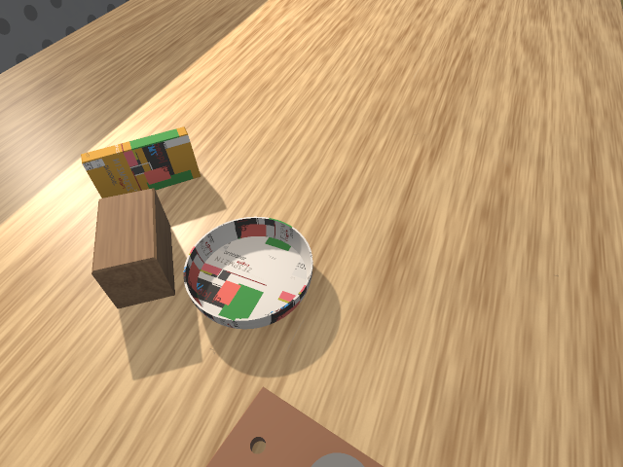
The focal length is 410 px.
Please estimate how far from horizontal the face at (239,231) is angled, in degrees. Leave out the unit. 76
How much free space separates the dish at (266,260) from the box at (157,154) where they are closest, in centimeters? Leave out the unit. 9
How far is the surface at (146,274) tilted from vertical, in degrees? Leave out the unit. 0
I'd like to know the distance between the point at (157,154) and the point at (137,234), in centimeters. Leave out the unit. 10
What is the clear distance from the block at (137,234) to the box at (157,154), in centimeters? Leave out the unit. 5
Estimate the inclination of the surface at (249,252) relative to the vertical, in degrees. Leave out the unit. 90
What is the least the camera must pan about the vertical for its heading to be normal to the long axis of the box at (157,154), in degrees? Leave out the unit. 24
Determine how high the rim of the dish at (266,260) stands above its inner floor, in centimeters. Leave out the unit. 2
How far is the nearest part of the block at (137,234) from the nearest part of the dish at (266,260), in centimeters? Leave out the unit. 1
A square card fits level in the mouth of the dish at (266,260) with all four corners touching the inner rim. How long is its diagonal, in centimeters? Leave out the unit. 9
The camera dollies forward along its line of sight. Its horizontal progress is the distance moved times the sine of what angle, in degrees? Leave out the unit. 41
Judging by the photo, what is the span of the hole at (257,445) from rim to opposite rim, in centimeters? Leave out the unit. 1
